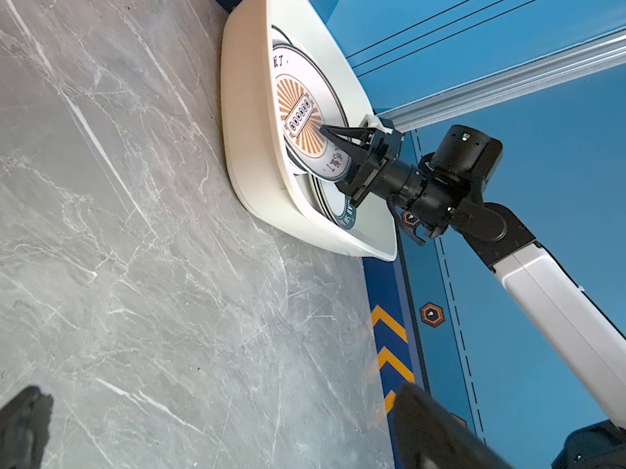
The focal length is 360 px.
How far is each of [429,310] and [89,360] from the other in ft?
2.439

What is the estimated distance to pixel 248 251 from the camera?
0.432m

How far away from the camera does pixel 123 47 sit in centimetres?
28.7

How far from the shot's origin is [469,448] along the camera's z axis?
0.086 metres

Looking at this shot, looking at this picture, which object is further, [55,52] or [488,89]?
[488,89]

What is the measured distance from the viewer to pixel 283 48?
0.519m

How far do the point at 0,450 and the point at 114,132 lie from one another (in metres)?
0.260

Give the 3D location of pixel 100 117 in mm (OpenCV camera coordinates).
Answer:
(-172, -89, 255)

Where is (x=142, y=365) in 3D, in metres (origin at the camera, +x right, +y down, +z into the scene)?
(-0.132, 0.096, 0.265)

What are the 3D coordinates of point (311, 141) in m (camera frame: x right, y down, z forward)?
(-0.006, -0.133, 0.554)

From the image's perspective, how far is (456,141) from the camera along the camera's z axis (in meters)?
0.531

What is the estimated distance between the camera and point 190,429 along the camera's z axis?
30.4 centimetres

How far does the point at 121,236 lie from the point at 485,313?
748 mm

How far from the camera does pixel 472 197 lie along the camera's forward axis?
519 millimetres

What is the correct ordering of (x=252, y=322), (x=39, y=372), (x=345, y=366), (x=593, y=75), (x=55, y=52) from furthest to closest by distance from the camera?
1. (x=593, y=75)
2. (x=345, y=366)
3. (x=252, y=322)
4. (x=55, y=52)
5. (x=39, y=372)

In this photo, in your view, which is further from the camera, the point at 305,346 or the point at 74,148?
the point at 305,346

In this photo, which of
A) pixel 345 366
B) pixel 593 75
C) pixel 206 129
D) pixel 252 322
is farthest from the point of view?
pixel 593 75

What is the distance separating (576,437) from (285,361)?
32.0cm

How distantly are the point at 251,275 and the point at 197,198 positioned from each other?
0.387 ft

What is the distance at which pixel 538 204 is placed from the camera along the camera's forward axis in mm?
812

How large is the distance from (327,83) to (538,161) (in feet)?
1.491

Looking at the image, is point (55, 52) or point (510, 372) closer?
point (55, 52)

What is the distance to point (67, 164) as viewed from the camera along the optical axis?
0.224 metres
